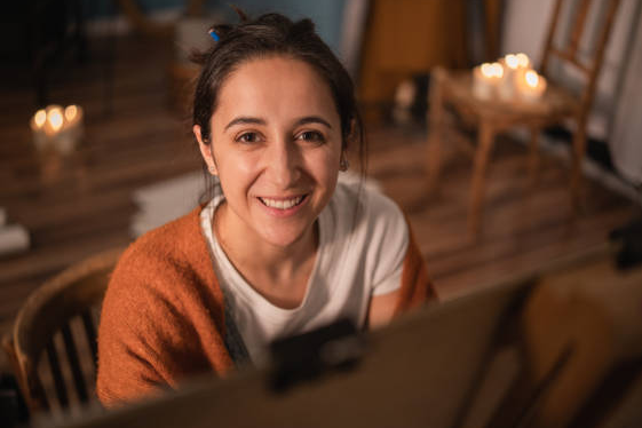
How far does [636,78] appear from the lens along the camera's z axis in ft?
8.81

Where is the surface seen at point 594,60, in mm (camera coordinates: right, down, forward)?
(1058, -596, 2315)

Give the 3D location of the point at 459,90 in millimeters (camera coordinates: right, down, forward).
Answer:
(568, -505, 2448)

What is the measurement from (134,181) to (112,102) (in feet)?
3.24

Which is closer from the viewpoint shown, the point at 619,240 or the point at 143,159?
the point at 619,240

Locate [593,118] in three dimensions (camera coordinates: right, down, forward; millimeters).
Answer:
(1324, -465, 2909)

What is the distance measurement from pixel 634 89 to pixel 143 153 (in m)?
2.36

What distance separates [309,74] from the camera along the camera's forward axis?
85 centimetres

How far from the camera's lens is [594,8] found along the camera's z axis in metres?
2.77

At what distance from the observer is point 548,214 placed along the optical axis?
105 inches

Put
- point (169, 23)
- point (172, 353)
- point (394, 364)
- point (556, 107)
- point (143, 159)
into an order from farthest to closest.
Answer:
point (169, 23) → point (143, 159) → point (556, 107) → point (172, 353) → point (394, 364)

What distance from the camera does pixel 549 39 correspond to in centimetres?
263

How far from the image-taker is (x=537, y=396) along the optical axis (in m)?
0.45

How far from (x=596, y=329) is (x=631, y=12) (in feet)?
8.88

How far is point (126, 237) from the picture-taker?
240 cm

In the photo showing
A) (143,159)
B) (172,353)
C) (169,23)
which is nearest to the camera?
(172,353)

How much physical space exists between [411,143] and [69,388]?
2140mm

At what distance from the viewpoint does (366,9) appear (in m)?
3.06

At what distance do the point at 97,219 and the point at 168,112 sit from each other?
115 cm

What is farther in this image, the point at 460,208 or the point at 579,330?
the point at 460,208

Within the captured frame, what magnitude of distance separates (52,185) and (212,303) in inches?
83.4

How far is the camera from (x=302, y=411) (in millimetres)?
343

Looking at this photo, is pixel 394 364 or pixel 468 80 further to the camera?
pixel 468 80
